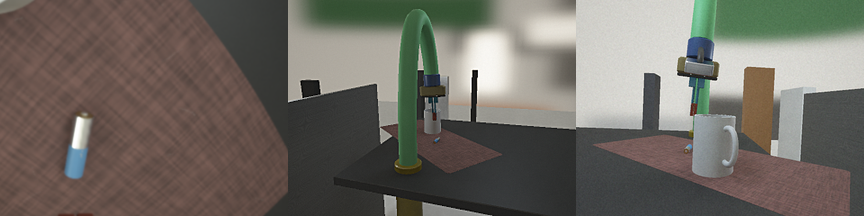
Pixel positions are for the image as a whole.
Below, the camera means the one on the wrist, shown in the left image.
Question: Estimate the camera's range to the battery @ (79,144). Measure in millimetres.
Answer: I'd estimate 197 millimetres.

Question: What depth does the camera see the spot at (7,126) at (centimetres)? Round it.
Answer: Depth: 19 centimetres.

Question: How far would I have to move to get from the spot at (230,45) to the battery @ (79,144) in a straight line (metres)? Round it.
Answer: Around 0.14 metres, point to point.

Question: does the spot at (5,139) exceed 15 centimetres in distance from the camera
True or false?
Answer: True

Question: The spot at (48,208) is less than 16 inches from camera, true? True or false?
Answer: True

